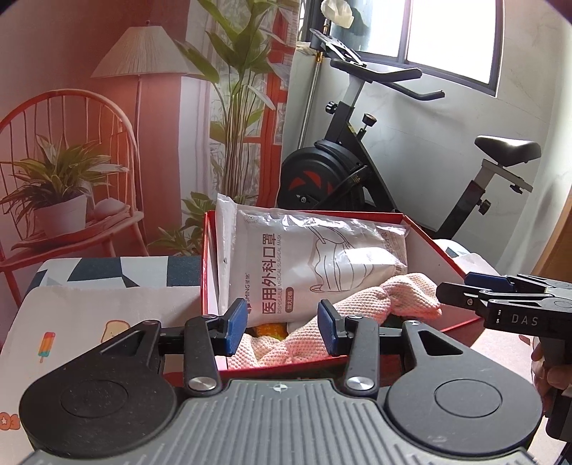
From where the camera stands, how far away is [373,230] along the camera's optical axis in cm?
37.4

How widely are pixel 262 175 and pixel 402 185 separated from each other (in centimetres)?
68.6

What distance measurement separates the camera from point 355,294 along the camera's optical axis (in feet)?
0.94

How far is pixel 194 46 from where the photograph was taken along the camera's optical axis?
501mm

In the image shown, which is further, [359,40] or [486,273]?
[359,40]

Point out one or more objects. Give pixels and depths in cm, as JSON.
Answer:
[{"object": "white mask pack", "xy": [322, 265], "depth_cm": 32.6}, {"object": "red box", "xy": [432, 247], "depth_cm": 33.6}, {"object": "exercise bike", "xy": [343, 172], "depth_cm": 103.0}, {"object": "pink knit cloth", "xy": [386, 297], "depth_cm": 27.8}, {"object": "patterned cloth", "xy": [89, 308], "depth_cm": 31.7}]

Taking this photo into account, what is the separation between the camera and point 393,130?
109.3 cm

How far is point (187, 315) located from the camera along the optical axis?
346 mm

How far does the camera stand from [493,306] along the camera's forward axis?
0.14 m

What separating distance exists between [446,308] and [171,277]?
410 millimetres

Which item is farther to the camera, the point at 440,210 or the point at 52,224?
the point at 440,210

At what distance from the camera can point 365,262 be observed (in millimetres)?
331

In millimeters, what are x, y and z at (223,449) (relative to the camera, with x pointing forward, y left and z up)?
(39, 11, -40)

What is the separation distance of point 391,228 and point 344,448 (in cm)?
37.6

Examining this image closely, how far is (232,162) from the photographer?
77.5cm

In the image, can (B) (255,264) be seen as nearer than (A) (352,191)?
Yes

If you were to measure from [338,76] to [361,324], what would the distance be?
55.14 inches

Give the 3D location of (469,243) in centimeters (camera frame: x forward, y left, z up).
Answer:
(97.9, -84.1, -0.6)
